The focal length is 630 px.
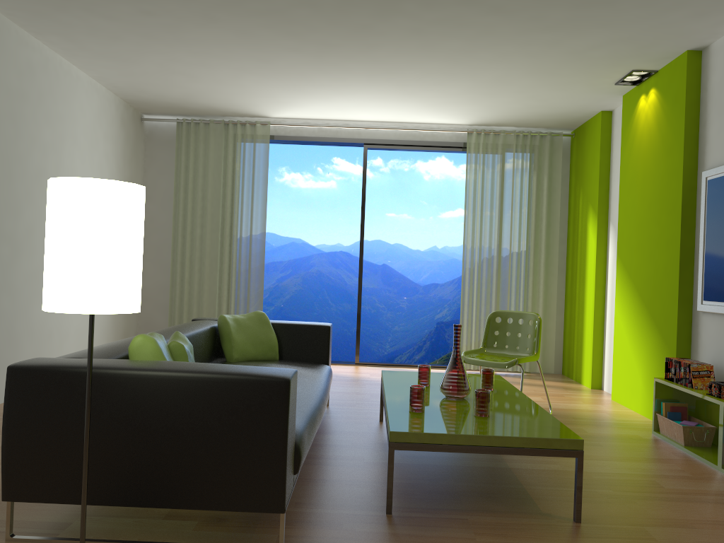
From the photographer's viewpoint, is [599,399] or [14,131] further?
[599,399]

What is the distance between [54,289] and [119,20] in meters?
3.04

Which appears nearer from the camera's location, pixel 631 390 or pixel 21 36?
pixel 21 36

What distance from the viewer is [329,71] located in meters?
5.09

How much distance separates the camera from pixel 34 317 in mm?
4740

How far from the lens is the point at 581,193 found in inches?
252

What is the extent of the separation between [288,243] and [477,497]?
10.3m

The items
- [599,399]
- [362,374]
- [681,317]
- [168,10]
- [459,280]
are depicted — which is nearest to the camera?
[168,10]

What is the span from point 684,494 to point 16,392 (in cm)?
295

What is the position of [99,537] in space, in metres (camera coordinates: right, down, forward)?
(-0.95, 0.97, 2.28)

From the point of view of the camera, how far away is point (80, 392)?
2.20m

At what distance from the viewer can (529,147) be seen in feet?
21.9

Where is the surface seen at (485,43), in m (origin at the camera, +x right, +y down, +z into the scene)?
(0.86, -1.59, 4.36)

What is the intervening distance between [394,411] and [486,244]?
3990 millimetres

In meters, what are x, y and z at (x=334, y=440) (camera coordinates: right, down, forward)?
(-0.17, 1.01, 3.74)

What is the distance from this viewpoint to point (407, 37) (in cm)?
430

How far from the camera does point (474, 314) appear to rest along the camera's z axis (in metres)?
6.69

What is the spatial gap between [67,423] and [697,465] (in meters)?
3.24

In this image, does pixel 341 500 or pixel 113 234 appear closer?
pixel 113 234

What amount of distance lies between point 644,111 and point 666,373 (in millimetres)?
2129

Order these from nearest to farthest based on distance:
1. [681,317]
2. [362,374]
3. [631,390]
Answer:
1. [681,317]
2. [631,390]
3. [362,374]

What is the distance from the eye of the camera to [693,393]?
147 inches

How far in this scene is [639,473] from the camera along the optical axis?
332 centimetres
